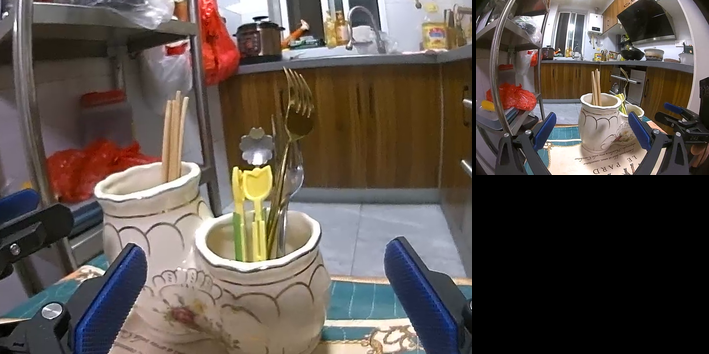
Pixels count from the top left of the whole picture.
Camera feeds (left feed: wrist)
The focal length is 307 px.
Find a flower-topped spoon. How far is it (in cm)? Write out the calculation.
Pixel: (257, 144)
Opposite edges: (239, 147), (274, 146)
Apparent size = √((274 - 239)² + (147 - 146)²) = 35 px
Real size ≈ 2.7 cm
Distance from the camera = focal length × real size / apparent size = 307 × 2.7 / 35 = 23.7 cm
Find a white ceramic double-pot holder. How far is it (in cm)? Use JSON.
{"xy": [227, 294], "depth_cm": 16.5}
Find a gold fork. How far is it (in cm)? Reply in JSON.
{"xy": [299, 110], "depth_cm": 22.6}
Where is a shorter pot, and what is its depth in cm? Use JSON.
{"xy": [262, 269], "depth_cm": 15.7}
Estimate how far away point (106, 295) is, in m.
0.07
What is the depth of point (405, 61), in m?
1.33
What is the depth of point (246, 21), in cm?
198.1
